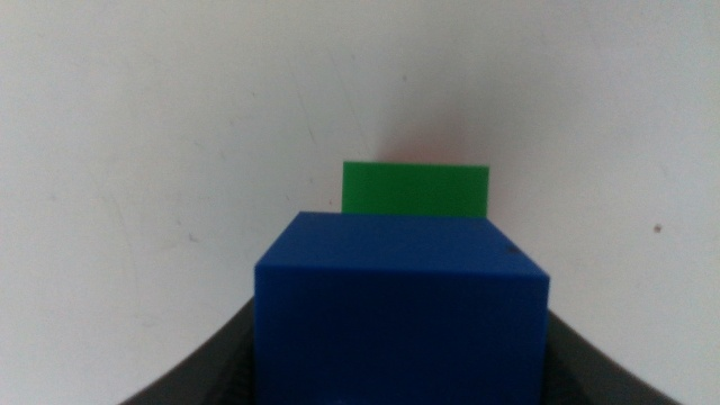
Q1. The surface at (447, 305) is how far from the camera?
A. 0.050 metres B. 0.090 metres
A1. B

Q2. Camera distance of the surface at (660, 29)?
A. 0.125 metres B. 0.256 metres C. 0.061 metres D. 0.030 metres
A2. B

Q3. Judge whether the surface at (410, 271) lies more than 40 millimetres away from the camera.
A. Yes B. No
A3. A

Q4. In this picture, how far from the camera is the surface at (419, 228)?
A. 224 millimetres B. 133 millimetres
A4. B

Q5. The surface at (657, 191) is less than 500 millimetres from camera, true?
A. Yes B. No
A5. A

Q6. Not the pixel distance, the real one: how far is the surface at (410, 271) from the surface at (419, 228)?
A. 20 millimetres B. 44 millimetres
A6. B

